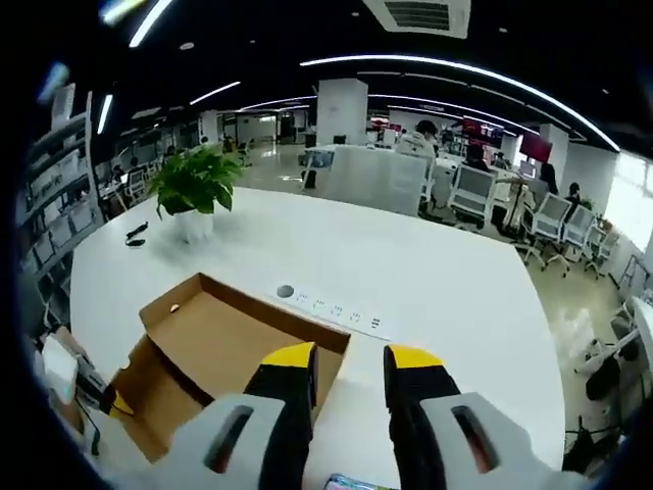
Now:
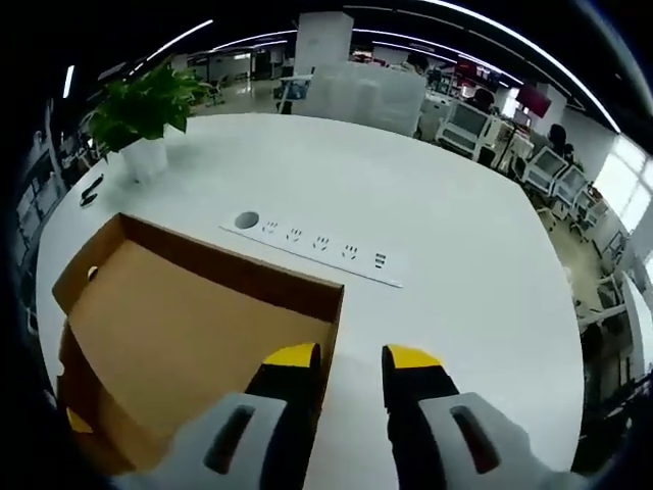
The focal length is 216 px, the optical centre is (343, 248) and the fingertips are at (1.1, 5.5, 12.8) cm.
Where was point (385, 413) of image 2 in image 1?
[386, 414]
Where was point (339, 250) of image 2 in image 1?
[348, 315]
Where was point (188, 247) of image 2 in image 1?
[248, 302]
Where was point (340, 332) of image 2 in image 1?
[344, 363]
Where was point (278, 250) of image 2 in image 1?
[307, 313]
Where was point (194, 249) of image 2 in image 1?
[253, 303]
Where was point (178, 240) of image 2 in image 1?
[241, 296]
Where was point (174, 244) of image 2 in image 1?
[238, 298]
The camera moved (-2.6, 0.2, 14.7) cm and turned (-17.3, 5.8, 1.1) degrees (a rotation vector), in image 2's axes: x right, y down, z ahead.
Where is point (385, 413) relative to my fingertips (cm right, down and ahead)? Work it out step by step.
Same point in image 1: (386, 414)
Lens distortion: too large to triangulate
Estimated depth ~ 16.5 cm
Right of the camera ~ 4.2 cm
Down from the camera ~ 16.6 cm
From the fingertips = (right, down, depth) - fingertips = (4.2, 16.6, 16.5) - (1.1, 5.5, 12.8) = (3.1, 11.1, 3.7) cm
Between the fingers? no
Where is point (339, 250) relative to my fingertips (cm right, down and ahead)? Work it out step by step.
Same point in image 1: (348, 315)
Lens distortion: too large to triangulate
Estimated depth ~ 29.6 cm
Right of the camera = (x - centre x) * depth / focal length = (339 - 343) * 29.6 / 216 = -0.5 cm
Down from the camera = (y - centre y) * depth / focal length = (250 - 248) * 29.6 / 216 = 0.3 cm
From the fingertips = (right, down, depth) - fingertips = (-0.5, 0.3, 29.6) - (1.1, 5.5, 12.8) = (-1.6, -5.2, 16.8) cm
Between the fingers? no
